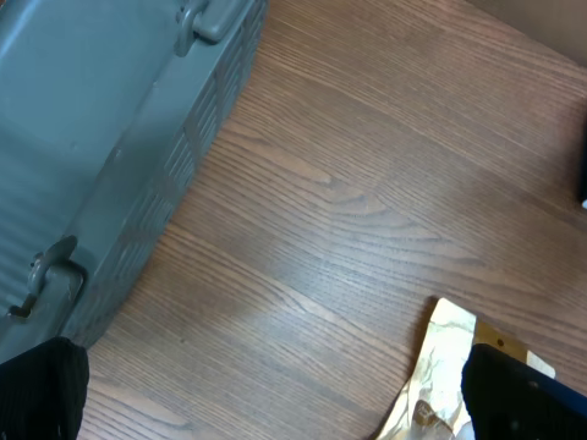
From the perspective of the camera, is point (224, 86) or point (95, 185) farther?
point (224, 86)

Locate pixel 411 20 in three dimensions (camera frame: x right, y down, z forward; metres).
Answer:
(0.131, -0.224, 0.450)

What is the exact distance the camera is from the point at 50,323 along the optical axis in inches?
7.63

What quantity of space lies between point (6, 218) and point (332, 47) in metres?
0.378

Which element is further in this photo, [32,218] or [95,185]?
[32,218]

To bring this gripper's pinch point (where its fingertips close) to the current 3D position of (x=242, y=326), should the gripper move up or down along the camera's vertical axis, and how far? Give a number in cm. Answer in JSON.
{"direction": "down", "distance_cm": 7.4}

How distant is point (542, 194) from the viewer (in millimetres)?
447

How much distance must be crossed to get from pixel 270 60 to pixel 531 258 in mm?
353

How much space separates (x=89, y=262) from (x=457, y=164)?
1.241 feet

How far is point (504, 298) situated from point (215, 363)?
310 mm

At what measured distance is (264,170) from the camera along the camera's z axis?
0.414m

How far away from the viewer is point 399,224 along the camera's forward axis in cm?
42.6

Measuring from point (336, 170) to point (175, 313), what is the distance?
221 mm

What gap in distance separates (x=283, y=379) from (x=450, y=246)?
22.3 cm

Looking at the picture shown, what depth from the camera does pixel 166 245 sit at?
39.5 centimetres

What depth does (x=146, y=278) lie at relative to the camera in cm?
38.9

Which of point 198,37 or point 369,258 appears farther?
point 369,258

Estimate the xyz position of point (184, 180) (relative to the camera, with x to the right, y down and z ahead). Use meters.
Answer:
(-0.094, -0.034, 0.337)

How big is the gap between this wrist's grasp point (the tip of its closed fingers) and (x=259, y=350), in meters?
0.319

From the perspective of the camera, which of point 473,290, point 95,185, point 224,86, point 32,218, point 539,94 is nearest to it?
point 95,185

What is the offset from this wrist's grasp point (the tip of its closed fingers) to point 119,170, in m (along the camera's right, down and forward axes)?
(-0.090, -0.061, 0.118)

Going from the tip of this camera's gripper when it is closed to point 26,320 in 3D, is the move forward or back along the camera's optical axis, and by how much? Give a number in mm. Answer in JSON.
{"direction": "forward", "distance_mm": 97}

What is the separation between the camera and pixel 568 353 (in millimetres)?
434

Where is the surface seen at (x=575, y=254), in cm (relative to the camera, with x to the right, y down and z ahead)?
(30.6, 3.8, 44.6)

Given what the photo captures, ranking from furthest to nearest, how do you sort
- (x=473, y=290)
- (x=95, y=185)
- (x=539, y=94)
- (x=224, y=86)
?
1. (x=539, y=94)
2. (x=473, y=290)
3. (x=224, y=86)
4. (x=95, y=185)

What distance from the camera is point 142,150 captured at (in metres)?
0.216

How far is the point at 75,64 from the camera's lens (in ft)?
1.290
